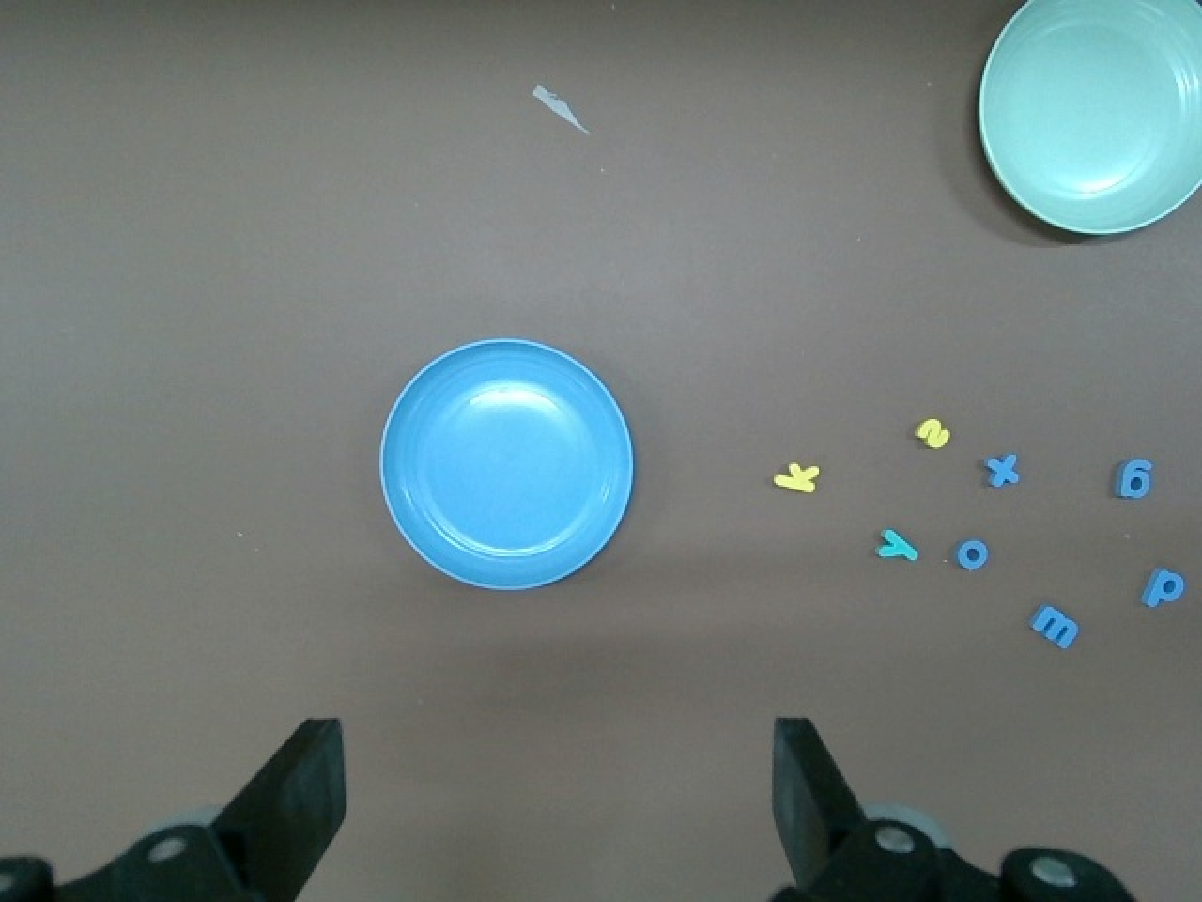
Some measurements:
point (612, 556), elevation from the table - 0 millimetres
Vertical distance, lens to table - 594 millimetres
